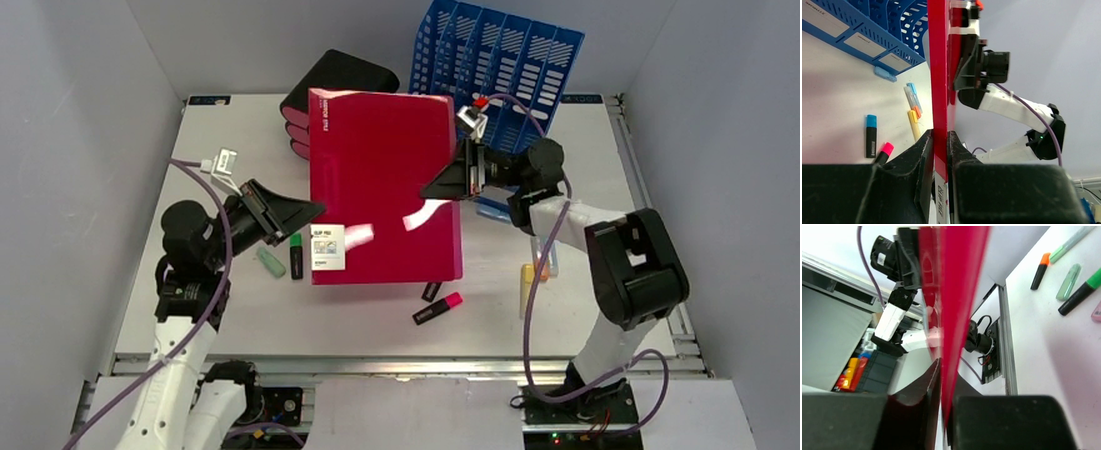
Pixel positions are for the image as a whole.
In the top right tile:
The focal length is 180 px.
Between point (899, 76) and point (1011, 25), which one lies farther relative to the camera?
point (1011, 25)

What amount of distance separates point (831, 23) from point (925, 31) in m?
0.280

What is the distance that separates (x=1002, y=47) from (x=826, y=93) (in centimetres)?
67.9

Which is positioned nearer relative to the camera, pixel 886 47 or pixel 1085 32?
pixel 886 47

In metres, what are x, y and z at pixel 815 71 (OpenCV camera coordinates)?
(-0.273, -0.088, 0.375)

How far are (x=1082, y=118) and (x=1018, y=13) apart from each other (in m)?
0.502

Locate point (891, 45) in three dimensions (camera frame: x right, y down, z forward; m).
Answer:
(-0.143, -0.172, 0.462)

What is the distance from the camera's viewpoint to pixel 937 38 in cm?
11.2

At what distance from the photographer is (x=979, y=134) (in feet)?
2.996

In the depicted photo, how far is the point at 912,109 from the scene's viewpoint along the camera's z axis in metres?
0.633

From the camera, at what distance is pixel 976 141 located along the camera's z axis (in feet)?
3.044

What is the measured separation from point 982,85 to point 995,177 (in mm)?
428

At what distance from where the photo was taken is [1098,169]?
753mm

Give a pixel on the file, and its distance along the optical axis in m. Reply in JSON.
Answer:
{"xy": [940, 70], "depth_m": 0.118}

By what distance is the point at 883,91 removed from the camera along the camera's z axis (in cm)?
53.6

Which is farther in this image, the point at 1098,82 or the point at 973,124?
the point at 973,124

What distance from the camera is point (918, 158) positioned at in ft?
0.288

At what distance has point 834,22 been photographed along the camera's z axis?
0.364m
